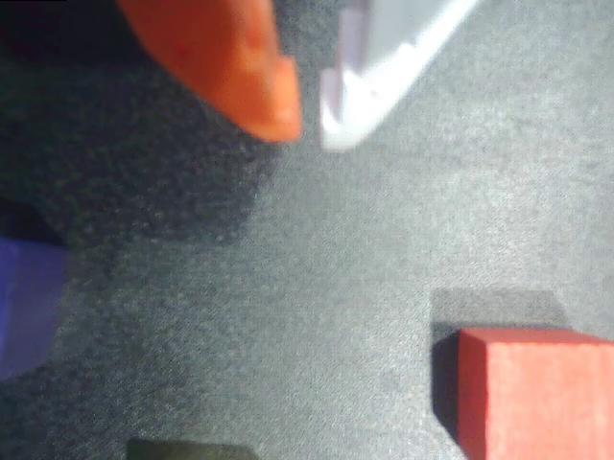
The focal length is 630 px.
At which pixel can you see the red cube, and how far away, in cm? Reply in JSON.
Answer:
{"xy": [537, 392], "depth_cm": 11.7}

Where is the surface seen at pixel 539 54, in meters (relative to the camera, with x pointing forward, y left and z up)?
(0.147, -0.050, 0.041)

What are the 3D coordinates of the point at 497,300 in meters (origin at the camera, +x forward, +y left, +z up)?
(0.142, -0.038, -0.017)

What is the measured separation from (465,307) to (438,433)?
2.9 cm

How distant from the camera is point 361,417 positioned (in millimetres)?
139

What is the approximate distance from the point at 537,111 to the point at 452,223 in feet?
0.112

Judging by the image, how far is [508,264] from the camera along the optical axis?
0.469 feet

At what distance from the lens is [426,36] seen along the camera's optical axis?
0.146 m

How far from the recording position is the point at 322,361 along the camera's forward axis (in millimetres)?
140

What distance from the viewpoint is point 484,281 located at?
5.60 inches

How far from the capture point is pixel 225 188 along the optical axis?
0.144 m

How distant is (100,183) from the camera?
5.66 inches

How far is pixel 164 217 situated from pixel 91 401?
0.148 feet

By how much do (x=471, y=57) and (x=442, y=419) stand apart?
3.30 inches

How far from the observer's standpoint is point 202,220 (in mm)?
143

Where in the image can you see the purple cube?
[29,301]
